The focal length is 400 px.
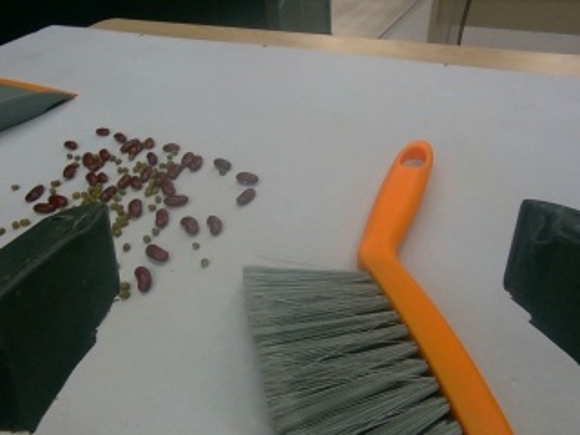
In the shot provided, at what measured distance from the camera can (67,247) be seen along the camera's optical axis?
0.069m

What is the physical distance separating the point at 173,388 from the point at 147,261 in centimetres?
8.0

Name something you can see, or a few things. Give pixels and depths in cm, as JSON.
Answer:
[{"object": "brush", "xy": [388, 299], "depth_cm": 18.2}]

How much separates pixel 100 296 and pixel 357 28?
2.613 meters

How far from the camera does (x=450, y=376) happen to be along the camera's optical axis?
0.155 meters

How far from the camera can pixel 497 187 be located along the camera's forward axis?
0.242 metres

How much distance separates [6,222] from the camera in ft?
0.868

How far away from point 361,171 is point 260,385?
0.512 feet

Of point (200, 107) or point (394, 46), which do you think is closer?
point (200, 107)

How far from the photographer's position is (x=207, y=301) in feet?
0.659

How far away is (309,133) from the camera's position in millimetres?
309

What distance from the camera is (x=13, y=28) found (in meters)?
1.140

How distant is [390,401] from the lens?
0.153 m

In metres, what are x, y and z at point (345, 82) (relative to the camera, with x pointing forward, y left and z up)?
(0.368, -0.051, 0.126)

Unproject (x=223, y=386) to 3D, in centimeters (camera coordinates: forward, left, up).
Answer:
(16.8, 2.8, -7.3)

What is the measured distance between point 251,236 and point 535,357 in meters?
0.150

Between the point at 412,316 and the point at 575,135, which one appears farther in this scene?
the point at 575,135
